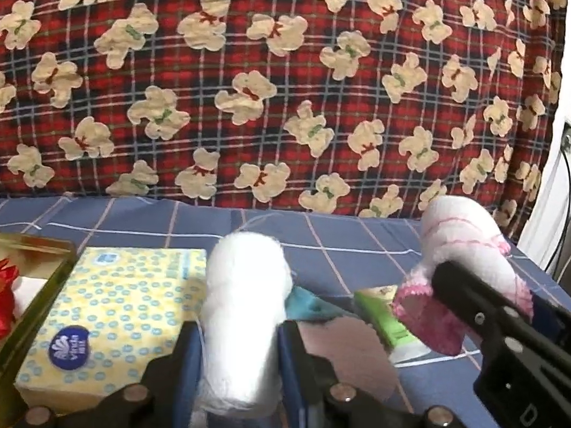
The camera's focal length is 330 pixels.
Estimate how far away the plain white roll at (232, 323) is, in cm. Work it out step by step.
Real span ≈ 2.9 cm
Endpoints: (200, 320), (275, 328)
Span in the image = √((275 − 200)² + (328 − 320)²) = 75 px
Distance from the camera = focal length × real span / span in the image = 330 × 2.9 / 75 = 12.8 cm
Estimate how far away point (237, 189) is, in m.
0.45
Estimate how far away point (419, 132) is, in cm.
42.4
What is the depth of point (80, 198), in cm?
41.7
